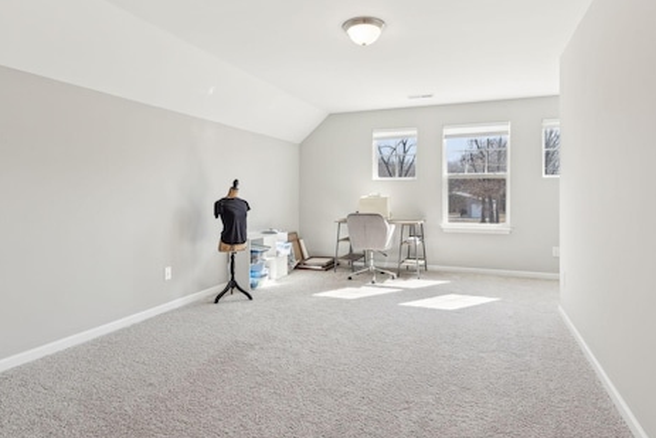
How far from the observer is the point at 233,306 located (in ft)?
14.5

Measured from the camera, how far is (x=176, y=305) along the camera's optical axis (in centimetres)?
440

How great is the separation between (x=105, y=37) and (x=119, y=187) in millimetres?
1224

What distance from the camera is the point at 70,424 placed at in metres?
2.25

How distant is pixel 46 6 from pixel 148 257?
2.19 metres

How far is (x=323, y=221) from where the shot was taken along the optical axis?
6.85 meters

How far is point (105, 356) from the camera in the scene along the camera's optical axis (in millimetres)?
3136

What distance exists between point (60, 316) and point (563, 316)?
406cm

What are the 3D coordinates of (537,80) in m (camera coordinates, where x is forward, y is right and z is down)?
(4.74, 2.36, -1.57)

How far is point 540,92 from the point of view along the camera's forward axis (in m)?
5.35

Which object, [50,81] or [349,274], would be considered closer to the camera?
[50,81]

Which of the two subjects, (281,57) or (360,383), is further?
(281,57)

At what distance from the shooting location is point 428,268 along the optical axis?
20.5 feet

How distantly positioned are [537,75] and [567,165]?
1.60 metres

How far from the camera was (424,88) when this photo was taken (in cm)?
512

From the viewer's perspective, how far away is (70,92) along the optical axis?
3233 mm

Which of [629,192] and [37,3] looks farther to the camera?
[37,3]

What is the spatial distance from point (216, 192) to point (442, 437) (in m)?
3.61

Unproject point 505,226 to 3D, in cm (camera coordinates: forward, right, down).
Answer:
(588, 241, 8)

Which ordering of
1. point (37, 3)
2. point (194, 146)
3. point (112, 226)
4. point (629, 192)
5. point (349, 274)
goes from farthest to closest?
point (349, 274), point (194, 146), point (112, 226), point (37, 3), point (629, 192)

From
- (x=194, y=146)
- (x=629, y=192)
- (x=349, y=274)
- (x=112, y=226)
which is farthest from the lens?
(x=349, y=274)

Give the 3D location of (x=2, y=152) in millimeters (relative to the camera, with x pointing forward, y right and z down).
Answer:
(2814, -2086, -435)

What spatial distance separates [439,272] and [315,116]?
289 centimetres
